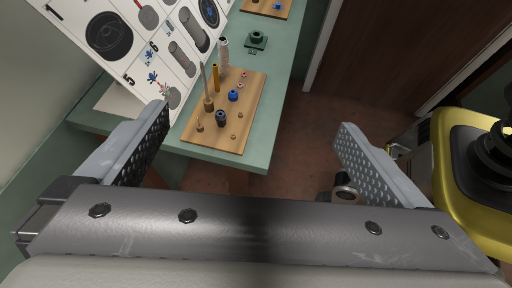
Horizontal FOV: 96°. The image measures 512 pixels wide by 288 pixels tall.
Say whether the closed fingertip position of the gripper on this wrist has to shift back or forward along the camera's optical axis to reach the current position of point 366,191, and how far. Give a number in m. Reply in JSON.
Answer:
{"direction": "back", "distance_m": 0.034}

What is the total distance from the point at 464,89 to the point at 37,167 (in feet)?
6.90

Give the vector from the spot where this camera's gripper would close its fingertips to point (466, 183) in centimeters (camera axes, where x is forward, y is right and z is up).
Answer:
(22.2, 34.2, -7.7)

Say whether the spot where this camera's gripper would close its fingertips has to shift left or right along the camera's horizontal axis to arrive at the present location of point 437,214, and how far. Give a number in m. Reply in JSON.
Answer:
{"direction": "right", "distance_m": 0.057}

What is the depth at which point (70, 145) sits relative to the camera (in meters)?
0.55

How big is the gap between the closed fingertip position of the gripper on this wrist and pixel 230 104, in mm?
410

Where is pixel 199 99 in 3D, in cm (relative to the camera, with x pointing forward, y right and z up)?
(55.1, -13.5, 10.6)

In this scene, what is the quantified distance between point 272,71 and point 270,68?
0.01 metres

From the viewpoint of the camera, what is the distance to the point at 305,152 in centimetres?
148.7

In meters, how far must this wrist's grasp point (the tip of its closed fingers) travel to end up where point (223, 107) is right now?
0.41

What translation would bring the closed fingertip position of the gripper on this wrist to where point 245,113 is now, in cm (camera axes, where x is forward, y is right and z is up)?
(38.6, -2.5, 5.9)

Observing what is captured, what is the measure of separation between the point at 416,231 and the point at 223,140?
0.45 m

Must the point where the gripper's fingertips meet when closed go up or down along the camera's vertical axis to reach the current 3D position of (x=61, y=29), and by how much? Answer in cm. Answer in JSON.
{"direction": "up", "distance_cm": 15.8}

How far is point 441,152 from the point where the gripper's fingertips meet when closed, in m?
0.42

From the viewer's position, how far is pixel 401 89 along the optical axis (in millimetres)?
1556

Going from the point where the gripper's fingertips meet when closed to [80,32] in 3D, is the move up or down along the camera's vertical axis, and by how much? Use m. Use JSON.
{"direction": "up", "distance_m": 0.164}

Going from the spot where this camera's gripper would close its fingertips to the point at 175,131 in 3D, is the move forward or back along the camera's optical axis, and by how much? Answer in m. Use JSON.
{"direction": "forward", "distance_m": 0.361}

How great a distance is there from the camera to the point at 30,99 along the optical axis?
44.3cm

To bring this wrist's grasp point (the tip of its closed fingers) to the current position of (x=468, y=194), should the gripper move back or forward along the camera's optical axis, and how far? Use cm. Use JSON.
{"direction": "forward", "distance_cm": 21.6}

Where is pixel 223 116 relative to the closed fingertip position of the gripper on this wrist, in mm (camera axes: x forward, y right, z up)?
(330, -68, 45)
